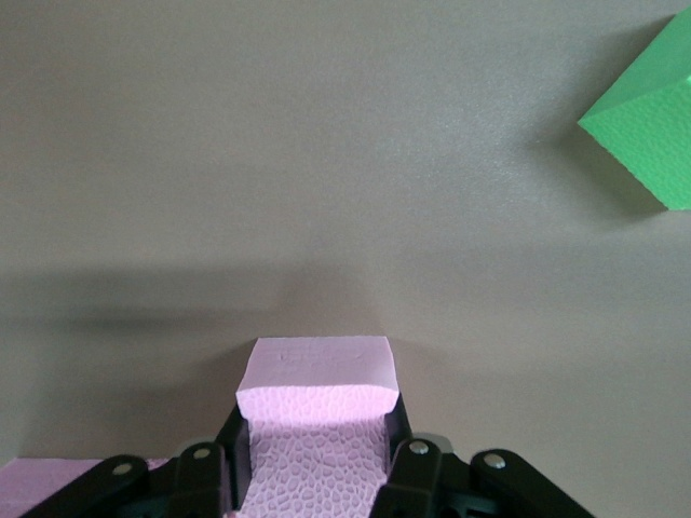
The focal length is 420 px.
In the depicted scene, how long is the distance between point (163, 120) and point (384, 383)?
14.7cm

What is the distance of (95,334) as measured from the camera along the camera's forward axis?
19.5cm

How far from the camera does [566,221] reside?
0.189 meters

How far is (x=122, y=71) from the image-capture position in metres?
0.182

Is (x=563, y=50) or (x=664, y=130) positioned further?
(x=563, y=50)

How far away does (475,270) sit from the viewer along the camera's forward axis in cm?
19.2

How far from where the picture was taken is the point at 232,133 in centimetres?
18.5

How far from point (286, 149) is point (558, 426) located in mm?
185

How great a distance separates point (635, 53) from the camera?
0.592 feet

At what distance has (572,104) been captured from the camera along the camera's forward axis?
18.3 cm

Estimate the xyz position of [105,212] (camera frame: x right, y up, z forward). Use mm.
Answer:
(-110, 22, 188)

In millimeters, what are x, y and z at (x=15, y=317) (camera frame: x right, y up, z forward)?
(-156, -27, 194)

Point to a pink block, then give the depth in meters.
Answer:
[316,373], 0.139 meters

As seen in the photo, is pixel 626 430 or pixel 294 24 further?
pixel 626 430

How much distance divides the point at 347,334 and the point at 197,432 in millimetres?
87

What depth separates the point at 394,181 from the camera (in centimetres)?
18.7

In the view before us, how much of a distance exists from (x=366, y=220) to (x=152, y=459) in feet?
0.509

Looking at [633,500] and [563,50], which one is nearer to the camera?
[563,50]
